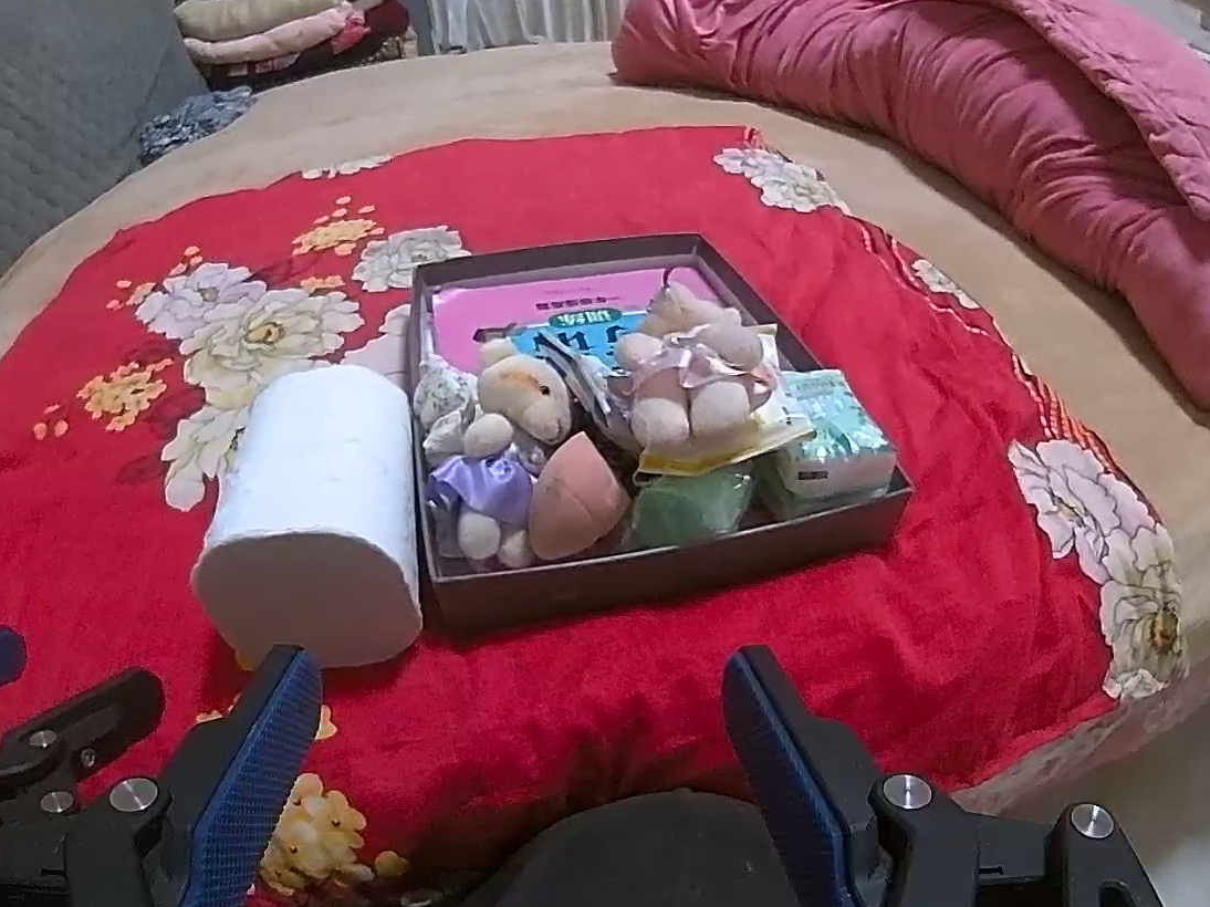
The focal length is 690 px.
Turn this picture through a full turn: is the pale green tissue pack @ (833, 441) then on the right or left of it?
right

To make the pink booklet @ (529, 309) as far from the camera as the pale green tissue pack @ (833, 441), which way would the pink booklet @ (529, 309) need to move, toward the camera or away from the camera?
toward the camera

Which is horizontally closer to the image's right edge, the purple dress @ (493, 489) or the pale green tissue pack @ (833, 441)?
the pale green tissue pack

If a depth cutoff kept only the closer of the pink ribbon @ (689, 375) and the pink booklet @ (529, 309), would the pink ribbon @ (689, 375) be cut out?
no

